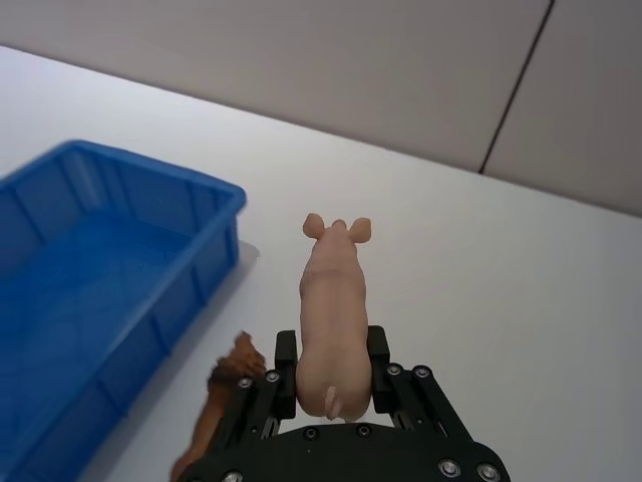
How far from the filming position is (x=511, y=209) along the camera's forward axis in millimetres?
439

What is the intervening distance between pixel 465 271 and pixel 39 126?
54.1 cm

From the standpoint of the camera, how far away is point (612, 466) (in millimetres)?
253

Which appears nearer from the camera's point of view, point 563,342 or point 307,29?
point 563,342

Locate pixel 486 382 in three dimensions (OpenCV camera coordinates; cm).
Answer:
(12.3, 10.4, 29.0)

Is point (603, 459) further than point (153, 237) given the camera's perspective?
No

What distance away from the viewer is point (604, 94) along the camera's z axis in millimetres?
393

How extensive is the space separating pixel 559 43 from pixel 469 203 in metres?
0.17

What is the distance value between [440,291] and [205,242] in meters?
0.21

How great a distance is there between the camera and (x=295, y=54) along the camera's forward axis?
488 millimetres

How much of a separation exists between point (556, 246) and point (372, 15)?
313 millimetres

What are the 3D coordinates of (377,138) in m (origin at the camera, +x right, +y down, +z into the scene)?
(0.077, -0.136, 0.519)

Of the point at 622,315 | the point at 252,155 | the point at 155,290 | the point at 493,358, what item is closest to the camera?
the point at 155,290

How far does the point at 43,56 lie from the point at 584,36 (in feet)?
2.48

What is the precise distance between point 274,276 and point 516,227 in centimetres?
26.3

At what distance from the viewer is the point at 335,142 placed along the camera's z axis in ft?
1.67

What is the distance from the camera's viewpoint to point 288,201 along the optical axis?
0.42 m

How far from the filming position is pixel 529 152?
458mm

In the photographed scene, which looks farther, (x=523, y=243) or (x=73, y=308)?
(x=523, y=243)

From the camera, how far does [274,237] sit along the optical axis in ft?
1.26

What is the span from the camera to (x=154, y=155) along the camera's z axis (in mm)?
471

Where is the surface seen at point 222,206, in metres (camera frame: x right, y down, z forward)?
(-0.081, -0.029, 0.329)

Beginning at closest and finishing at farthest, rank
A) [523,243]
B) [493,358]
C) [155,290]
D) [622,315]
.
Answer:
[155,290]
[493,358]
[622,315]
[523,243]
